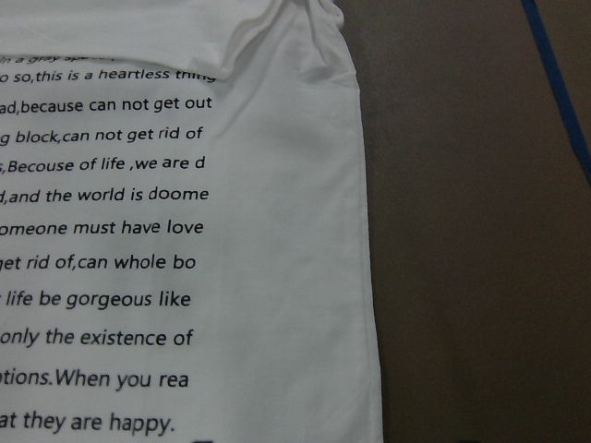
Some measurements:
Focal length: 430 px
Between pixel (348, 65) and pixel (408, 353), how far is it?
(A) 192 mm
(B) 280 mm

A

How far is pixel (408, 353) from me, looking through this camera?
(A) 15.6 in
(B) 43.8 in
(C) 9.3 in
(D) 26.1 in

C

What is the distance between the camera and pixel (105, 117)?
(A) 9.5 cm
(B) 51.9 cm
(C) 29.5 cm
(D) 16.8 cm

C

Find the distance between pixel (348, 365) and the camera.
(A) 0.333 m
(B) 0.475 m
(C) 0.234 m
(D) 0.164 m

C

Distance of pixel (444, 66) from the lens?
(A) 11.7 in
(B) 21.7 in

A

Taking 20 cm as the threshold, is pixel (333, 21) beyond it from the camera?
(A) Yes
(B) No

A

